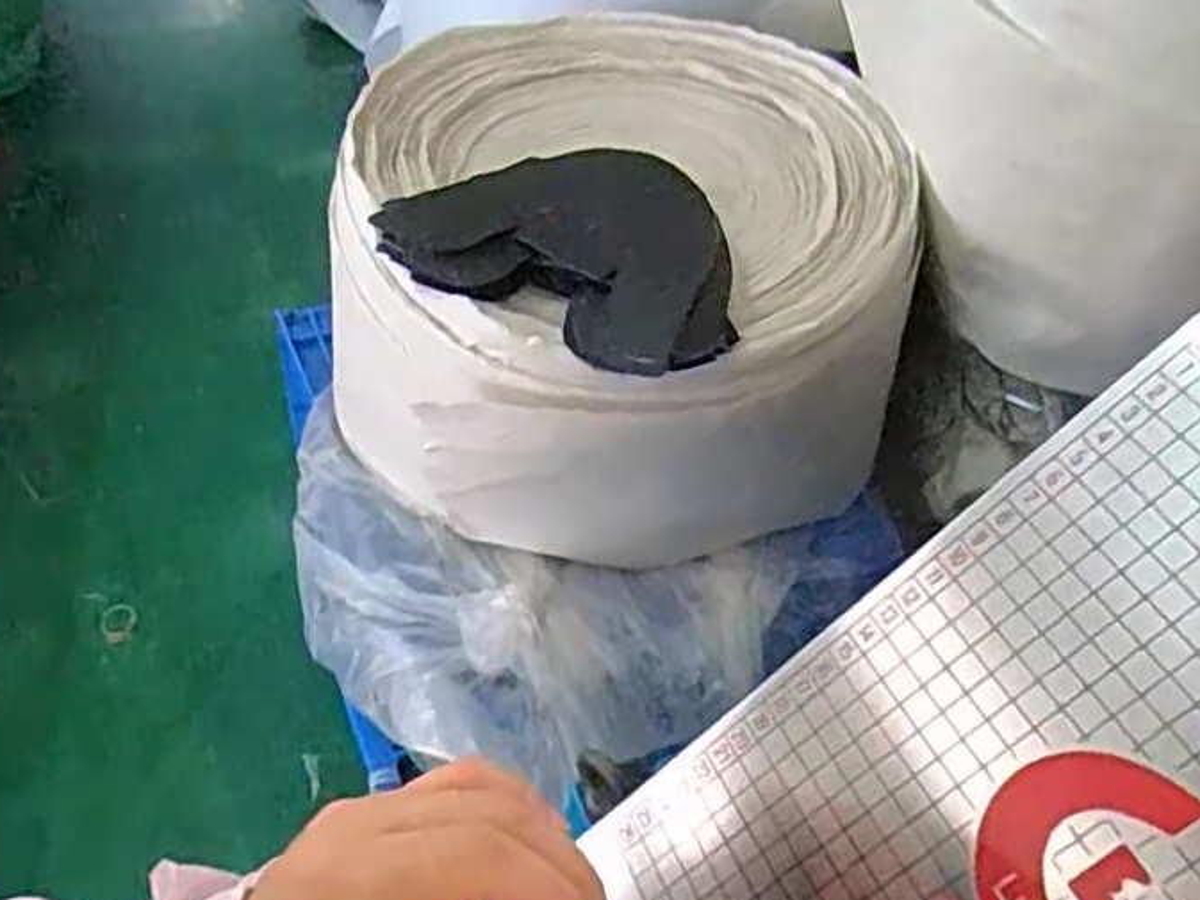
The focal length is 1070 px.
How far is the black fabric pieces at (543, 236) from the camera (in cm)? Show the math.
Opposite edges: (377, 248), (727, 248)
True size: about 23.0 cm
Apparent size = 727 - 377 = 350 px
Depth = focal length * true size / apparent size = 1070 * 23.0 / 350 = 70.3 cm
